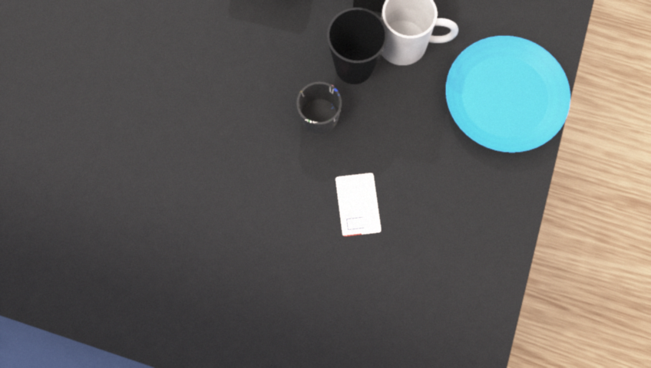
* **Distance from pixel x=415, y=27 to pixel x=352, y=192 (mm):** 275 millimeters
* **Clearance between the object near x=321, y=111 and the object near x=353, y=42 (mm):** 27 millimeters
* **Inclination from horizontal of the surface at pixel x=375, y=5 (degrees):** 90 deg
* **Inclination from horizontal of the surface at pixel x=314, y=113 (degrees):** 0 deg
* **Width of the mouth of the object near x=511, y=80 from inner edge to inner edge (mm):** 177 millimeters
